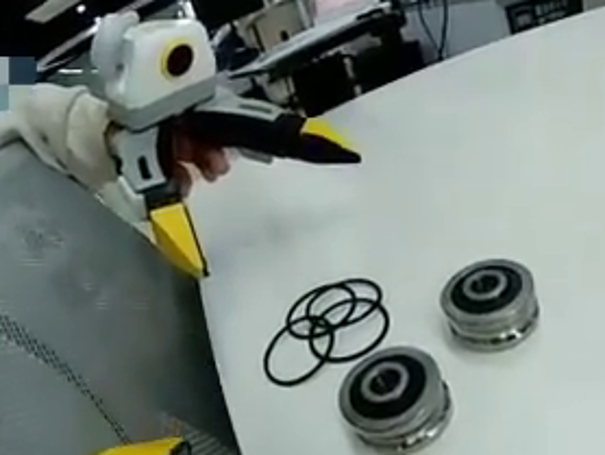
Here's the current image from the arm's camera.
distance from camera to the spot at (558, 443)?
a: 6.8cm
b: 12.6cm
b

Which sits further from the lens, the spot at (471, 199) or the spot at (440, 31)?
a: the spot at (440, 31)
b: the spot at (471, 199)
a

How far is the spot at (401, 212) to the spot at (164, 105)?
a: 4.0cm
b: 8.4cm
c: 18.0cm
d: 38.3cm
c

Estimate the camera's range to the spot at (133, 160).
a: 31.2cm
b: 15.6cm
a

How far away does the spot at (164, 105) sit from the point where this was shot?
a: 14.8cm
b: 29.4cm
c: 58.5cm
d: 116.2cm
b

